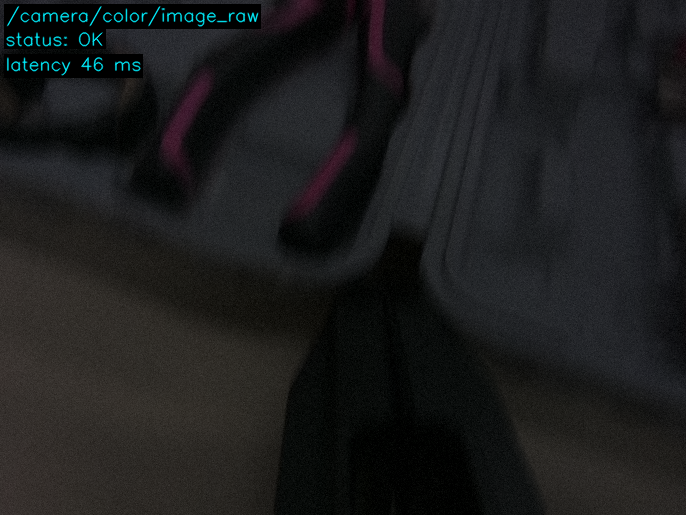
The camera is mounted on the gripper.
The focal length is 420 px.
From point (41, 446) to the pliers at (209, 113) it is eight centimetres.
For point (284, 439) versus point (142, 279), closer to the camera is point (284, 439).
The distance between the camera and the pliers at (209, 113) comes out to ten centimetres.
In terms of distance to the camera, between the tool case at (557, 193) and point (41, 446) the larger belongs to the tool case at (557, 193).
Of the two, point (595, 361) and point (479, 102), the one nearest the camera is point (595, 361).
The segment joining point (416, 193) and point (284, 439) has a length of six centimetres.
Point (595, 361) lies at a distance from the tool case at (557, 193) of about five centimetres.
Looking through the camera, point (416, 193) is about nine centimetres away.
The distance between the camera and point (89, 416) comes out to eight centimetres.
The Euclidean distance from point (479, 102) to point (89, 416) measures twelve centimetres.
